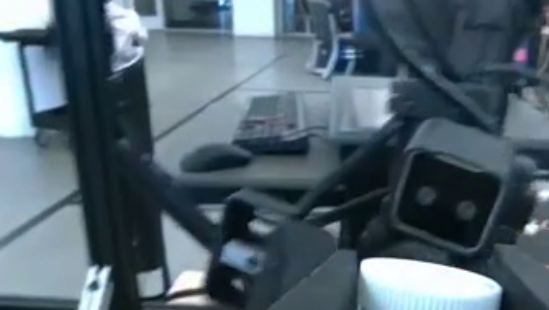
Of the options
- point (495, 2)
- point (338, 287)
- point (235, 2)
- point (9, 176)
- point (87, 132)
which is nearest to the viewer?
point (338, 287)

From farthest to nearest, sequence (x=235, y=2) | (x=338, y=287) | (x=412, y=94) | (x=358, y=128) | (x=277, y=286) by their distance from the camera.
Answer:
(x=235, y=2) > (x=358, y=128) > (x=412, y=94) > (x=277, y=286) > (x=338, y=287)

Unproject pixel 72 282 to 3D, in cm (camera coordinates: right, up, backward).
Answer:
(-78.5, -51.3, -225.7)

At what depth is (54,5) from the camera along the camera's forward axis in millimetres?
489

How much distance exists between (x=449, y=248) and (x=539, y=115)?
92.3 centimetres

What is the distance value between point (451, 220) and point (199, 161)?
0.74 metres

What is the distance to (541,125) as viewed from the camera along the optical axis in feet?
3.07

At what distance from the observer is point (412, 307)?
0.276 ft

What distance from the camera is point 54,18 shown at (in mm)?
494

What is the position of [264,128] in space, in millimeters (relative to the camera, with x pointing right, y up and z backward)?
(-14, 51, -1073)

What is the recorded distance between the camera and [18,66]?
3905 millimetres

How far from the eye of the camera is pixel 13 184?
3292mm

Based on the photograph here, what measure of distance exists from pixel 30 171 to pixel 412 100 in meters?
3.55

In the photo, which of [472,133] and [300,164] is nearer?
[472,133]

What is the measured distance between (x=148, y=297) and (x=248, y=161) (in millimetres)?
381

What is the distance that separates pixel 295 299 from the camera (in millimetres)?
80

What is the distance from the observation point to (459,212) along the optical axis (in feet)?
0.69

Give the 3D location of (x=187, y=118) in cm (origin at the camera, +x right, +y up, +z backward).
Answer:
(-51.2, 21.7, -343.4)

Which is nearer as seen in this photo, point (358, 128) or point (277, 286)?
point (277, 286)

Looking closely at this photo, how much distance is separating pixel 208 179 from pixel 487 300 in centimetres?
82.6

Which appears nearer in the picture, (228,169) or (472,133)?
(472,133)

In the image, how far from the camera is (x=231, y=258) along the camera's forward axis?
9.53 inches
